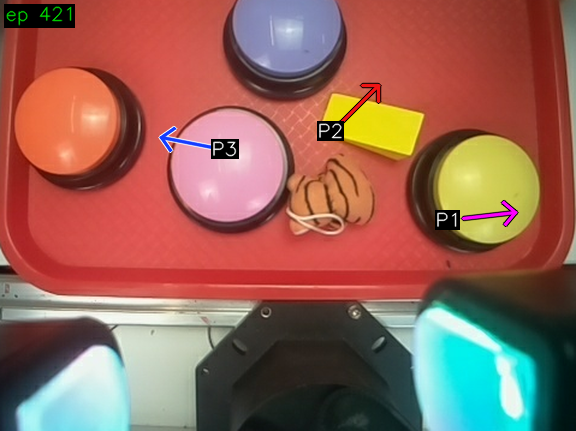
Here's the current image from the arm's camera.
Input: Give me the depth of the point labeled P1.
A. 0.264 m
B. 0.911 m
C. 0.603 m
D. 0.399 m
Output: A
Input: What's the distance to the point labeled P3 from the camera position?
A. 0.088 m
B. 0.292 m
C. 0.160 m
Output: B
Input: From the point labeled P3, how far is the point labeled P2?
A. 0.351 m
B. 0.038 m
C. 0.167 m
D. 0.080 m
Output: C
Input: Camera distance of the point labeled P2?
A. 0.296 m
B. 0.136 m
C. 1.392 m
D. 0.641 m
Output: A
